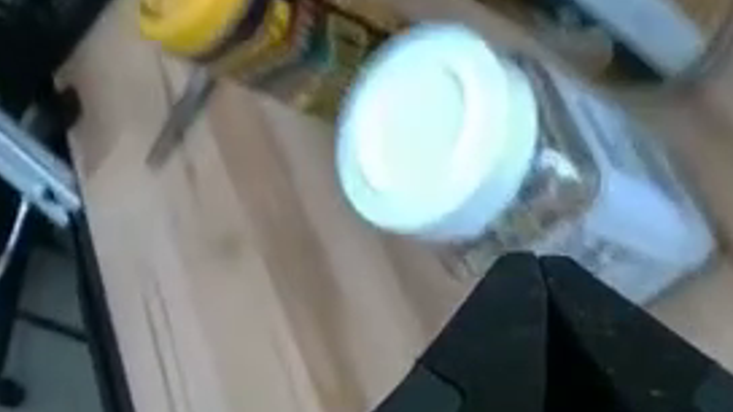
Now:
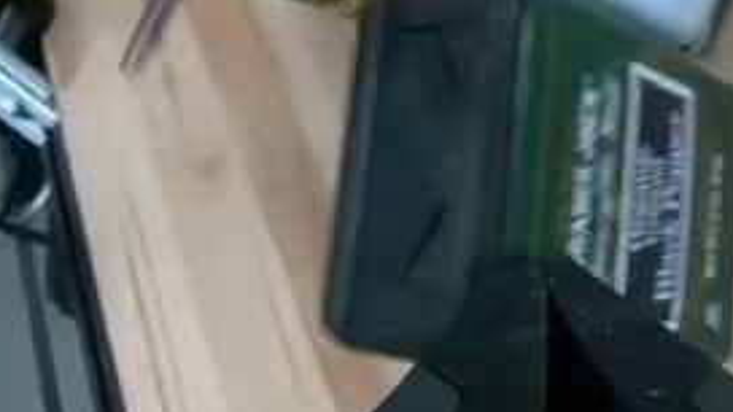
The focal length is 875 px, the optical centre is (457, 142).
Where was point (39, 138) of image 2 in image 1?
[62, 220]
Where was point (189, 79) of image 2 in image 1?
[208, 174]
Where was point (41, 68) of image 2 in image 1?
[67, 159]
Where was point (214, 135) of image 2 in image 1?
[231, 219]
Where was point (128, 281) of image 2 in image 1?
[147, 339]
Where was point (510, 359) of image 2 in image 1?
on the gripper
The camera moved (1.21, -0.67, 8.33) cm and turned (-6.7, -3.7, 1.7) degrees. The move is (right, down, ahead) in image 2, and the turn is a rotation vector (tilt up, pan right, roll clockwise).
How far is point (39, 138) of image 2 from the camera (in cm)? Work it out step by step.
Same point in image 1: (62, 220)
Lens distortion: small
Without the rotation = (62, 220) rotated by (6.7, 3.7, -1.7) degrees = (131, 127)
Shift in x = 131 - 39 = 92 px
Pixels from centre = 131 - 457 = -326 px
Depth = (focal length * move right - pixels from centre * move ahead) / shift = (875 * 1.21 - (-326) * 8.33) / 92 = (1058.75 - (-2715.58)) / 92 = 3774.33 / 92 = 41.0 cm
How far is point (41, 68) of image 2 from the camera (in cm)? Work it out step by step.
Same point in image 1: (67, 159)
Lens distortion: small
Without the rotation = (67, 159) rotated by (6.7, 3.7, -1.7) degrees = (131, 68)
Shift in x = 131 - 41 = 90 px
Pixels from centre = 131 - 457 = -326 px
Depth = (focal length * move right - pixels from centre * move ahead) / shift = (875 * 1.21 - (-326) * 8.33) / 90 = (1058.75 - (-2715.58)) / 90 = 3774.33 / 90 = 41.9 cm
